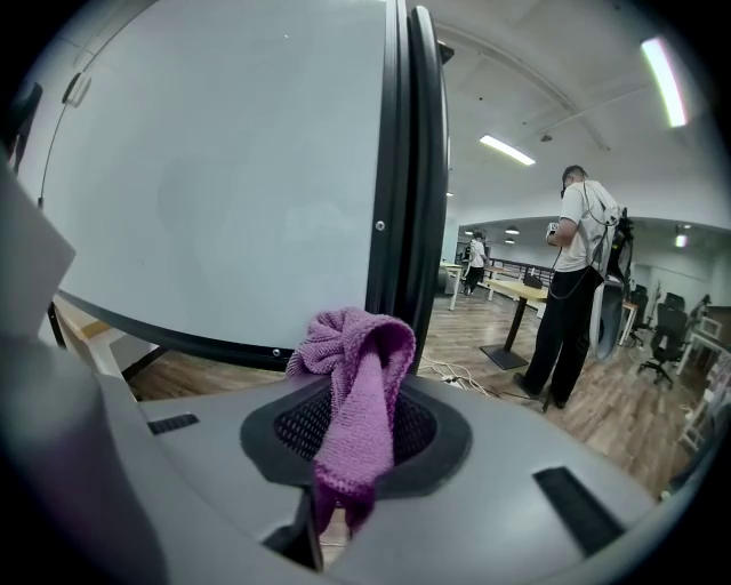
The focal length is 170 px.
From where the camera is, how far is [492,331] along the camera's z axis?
184.4 centimetres

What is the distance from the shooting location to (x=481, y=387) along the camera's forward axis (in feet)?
3.265

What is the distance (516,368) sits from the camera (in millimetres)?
1156

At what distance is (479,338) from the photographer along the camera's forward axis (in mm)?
1699

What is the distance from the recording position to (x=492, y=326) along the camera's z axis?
1986mm

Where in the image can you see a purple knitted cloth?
(352, 365)

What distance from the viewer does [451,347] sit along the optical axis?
153.6cm

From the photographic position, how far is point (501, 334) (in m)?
1.776
